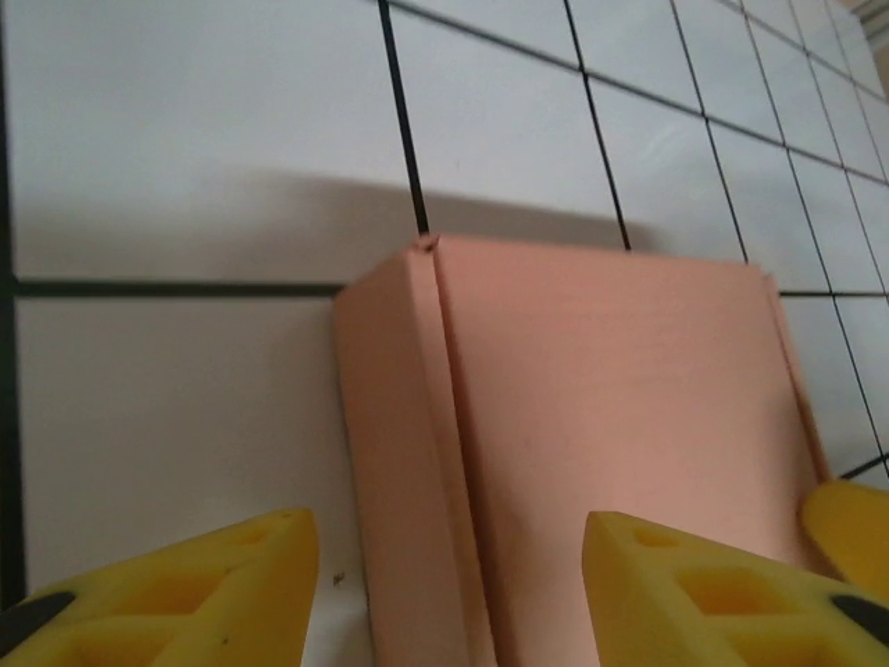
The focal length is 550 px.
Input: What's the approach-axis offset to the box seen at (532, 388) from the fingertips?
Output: The box is 3.0 centimeters ahead.
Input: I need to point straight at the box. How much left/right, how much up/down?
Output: Approximately 1.7 centimeters right and 1.1 centimeters up.
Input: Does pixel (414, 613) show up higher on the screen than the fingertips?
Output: No.
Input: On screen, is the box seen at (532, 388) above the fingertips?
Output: Yes.
